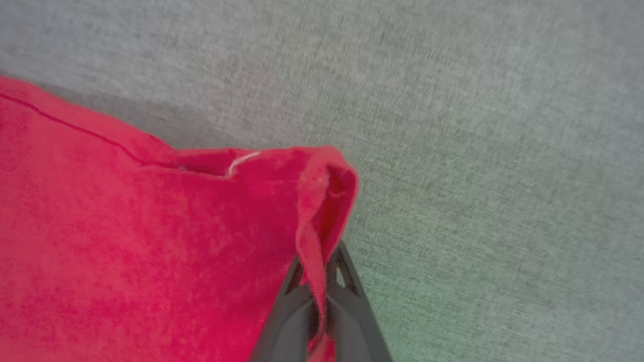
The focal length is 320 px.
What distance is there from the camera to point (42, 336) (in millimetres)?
106

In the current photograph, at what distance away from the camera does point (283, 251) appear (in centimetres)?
10.9

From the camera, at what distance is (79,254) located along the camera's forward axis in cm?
10.8

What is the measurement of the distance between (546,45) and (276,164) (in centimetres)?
11.8

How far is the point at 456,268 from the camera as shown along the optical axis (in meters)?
0.12

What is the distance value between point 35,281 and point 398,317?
5.18 inches

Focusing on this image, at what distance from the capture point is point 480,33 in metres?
0.13

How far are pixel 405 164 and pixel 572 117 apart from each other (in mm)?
71

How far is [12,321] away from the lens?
4.13 inches

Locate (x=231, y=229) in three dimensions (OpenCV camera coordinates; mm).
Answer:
(-31, 17, 110)

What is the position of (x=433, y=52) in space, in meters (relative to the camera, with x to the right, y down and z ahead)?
(0.043, -0.050, 0.124)

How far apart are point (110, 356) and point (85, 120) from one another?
83 mm

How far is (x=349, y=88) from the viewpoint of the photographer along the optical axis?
121 millimetres

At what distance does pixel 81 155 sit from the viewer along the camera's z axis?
10.9 centimetres

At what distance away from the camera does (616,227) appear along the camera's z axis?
0.13 metres

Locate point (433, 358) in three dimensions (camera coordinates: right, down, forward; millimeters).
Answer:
(43, 69, 121)

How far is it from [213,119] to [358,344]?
0.09 m

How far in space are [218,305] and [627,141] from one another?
0.569ft
